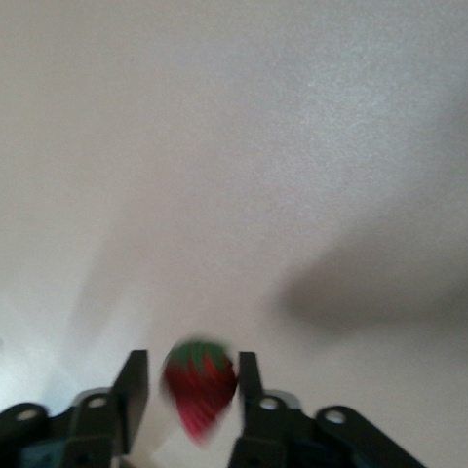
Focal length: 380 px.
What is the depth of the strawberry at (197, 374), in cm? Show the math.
True span ≈ 3.3 cm
Edges: (183, 342), (218, 418)
Span in the image = √((218 - 183)² + (418 - 342)²) = 84 px
Distance from the camera = focal length × true span / span in the image = 380 × 3.3 / 84 = 14.9 cm
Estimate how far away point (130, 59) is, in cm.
21.1
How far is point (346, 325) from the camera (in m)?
0.185
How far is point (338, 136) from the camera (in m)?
0.161
